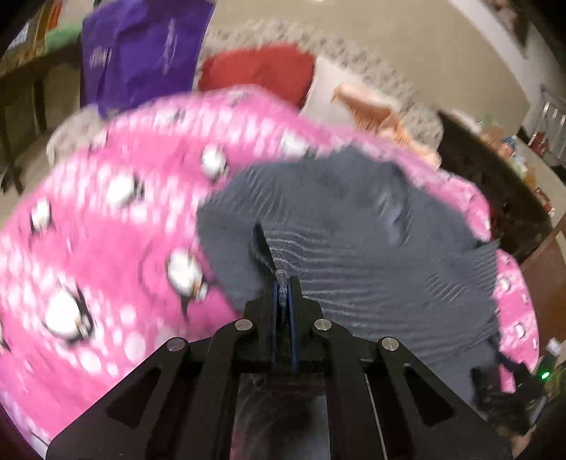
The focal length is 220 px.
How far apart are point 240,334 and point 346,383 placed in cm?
4.0

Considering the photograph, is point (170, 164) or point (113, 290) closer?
point (113, 290)

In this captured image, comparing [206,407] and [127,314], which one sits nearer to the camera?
[206,407]

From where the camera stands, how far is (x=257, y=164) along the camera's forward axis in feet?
0.791

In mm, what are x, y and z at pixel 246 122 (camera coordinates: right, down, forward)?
(-46, -147, 267)

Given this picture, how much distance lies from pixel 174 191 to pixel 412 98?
1101 millimetres

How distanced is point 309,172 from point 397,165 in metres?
0.174

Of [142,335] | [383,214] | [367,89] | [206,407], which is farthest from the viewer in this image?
[367,89]

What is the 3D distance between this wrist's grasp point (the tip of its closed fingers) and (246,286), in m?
0.037

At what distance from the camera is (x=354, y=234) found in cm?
23.9

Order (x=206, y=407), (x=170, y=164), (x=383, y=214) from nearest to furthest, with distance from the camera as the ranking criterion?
(x=206, y=407) → (x=170, y=164) → (x=383, y=214)

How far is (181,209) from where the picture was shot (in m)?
0.194

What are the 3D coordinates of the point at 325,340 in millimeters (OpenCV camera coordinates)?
(16, 38, 68)

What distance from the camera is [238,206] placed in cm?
20.9

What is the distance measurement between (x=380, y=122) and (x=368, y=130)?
0.181ft

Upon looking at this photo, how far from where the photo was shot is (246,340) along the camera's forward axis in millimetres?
71

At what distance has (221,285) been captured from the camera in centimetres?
16.1

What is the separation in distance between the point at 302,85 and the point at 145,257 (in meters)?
0.772

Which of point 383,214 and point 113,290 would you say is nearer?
point 113,290

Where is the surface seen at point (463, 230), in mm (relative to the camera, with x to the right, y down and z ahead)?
(329, -2, 290)

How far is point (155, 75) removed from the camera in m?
0.342

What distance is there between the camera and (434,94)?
0.801 meters

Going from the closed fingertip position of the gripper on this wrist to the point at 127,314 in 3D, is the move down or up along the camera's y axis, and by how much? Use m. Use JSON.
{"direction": "down", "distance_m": 0.027}

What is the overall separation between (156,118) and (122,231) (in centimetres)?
18.3

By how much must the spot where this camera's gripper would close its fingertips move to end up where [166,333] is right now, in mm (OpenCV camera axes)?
(-83, 39, 0)

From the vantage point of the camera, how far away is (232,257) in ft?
0.566

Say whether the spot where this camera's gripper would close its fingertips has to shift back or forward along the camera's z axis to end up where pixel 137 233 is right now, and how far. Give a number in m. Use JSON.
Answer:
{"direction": "forward", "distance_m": 0.032}
